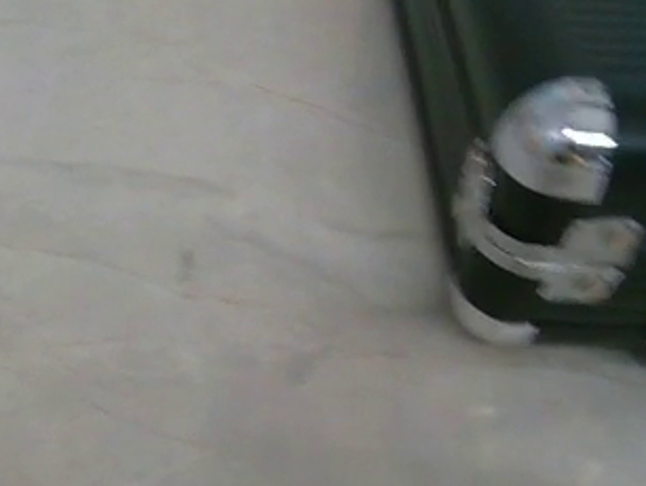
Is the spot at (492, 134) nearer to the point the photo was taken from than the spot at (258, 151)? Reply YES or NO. YES
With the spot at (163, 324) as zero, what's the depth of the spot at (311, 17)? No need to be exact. 0.11 metres
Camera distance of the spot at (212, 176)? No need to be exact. 0.23 metres
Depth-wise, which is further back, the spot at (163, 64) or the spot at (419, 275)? the spot at (163, 64)
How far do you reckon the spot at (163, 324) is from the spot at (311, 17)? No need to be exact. 0.15 metres
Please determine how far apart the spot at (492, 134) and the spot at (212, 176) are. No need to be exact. 0.09 metres
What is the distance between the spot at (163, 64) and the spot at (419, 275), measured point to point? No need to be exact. 0.12 metres
